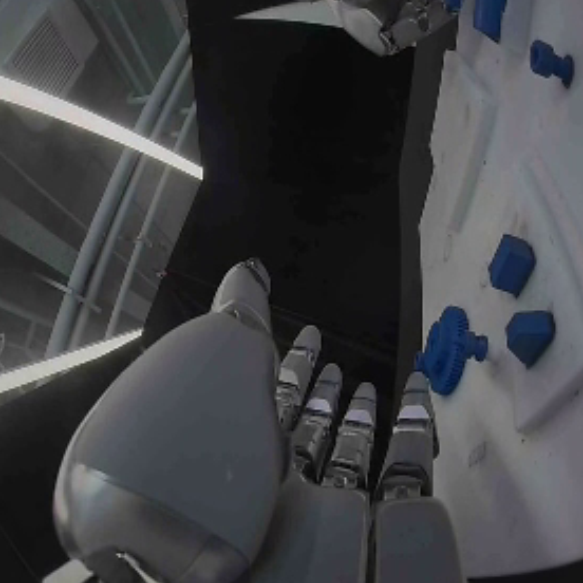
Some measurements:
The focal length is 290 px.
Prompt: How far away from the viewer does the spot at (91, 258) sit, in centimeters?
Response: 179.9 centimeters

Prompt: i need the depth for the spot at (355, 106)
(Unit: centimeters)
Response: 127.5 centimeters

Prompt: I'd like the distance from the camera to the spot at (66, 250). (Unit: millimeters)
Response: 1811 millimeters

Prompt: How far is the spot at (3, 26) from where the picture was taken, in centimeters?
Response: 94.2 centimeters

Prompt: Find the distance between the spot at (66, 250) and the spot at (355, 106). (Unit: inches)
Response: 88.7 inches

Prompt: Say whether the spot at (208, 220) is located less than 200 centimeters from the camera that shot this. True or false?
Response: true

